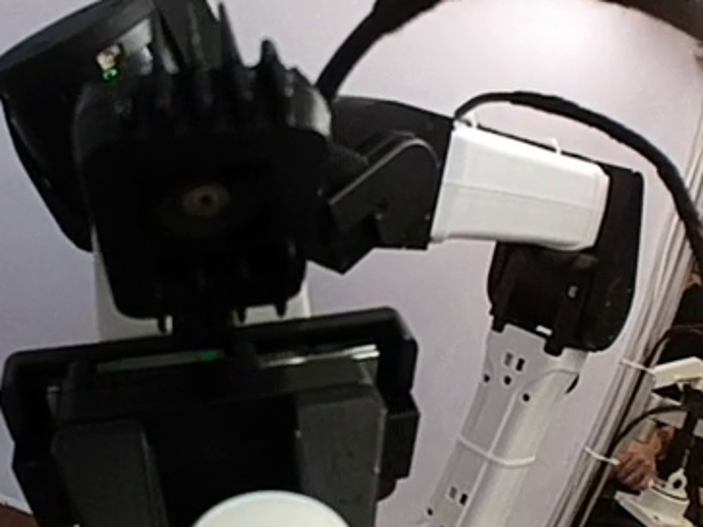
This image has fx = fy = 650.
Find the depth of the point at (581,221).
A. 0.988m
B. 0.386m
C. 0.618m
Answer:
B. 0.386m
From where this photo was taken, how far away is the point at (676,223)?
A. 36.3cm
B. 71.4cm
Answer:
B. 71.4cm
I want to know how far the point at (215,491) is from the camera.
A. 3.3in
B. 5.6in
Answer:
B. 5.6in
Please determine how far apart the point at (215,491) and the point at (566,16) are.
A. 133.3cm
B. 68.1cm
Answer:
B. 68.1cm
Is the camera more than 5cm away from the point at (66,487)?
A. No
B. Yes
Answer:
B. Yes
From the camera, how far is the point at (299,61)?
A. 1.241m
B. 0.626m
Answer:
B. 0.626m
